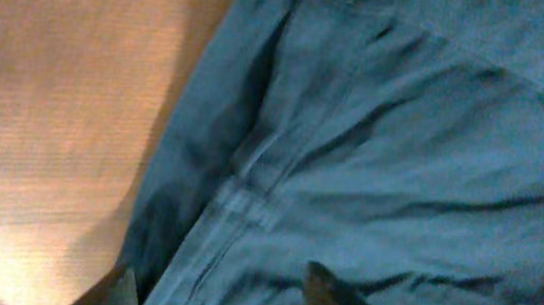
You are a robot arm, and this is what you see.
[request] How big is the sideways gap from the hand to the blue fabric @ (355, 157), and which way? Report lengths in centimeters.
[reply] right by 6.7 cm
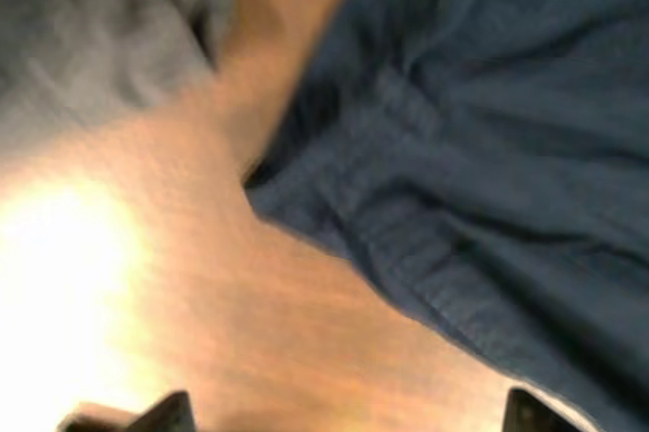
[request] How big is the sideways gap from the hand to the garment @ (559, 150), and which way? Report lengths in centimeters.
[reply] right by 9.4 cm
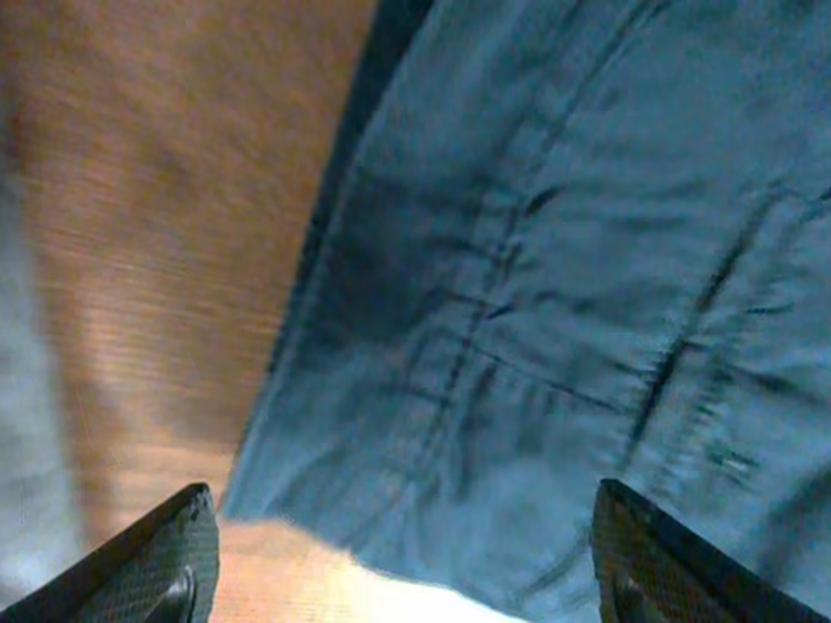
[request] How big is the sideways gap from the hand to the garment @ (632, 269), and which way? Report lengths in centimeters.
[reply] right by 7.3 cm
